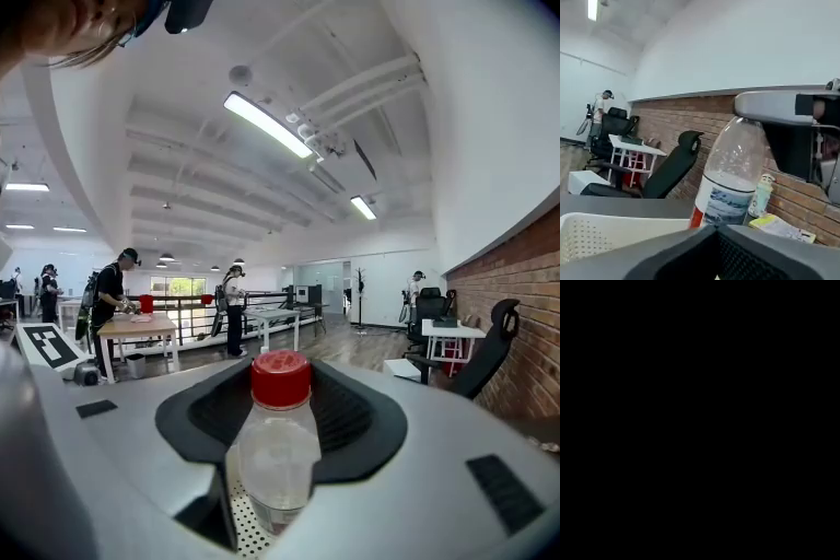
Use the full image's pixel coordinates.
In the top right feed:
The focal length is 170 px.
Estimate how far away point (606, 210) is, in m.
0.490
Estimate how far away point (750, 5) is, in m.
1.125
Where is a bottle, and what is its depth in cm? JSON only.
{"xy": [728, 176], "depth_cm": 17.1}
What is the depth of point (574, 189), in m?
1.651
